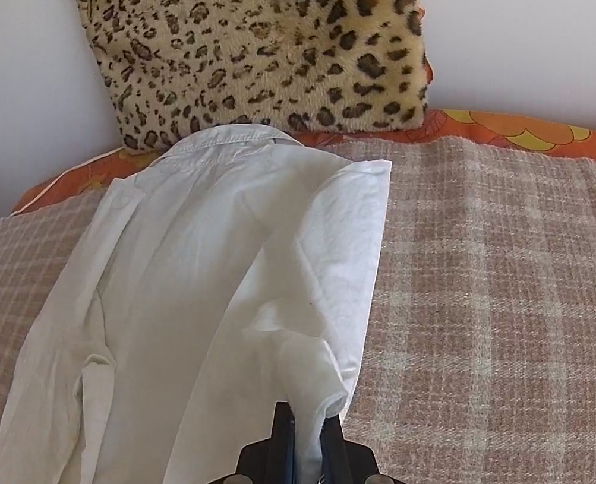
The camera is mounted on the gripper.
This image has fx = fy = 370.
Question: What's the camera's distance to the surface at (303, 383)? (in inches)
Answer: 4.6

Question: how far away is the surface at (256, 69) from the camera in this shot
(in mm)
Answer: 324

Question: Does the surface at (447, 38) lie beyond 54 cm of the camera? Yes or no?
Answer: no

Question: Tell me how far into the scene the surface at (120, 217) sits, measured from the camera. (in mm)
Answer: 305

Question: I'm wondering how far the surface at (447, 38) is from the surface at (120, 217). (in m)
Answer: 0.362

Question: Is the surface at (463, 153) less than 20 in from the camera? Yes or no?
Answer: yes

